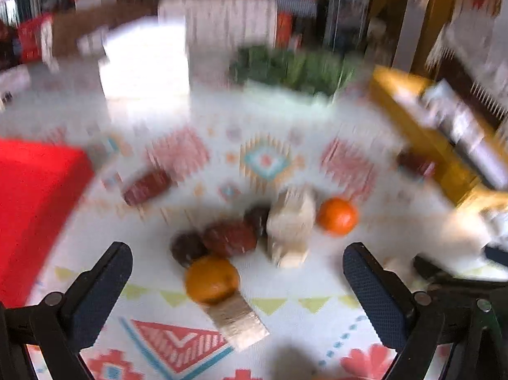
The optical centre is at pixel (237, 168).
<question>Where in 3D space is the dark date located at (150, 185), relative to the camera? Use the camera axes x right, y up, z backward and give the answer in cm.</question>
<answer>(-6.9, -1.2, -19.3)</answer>
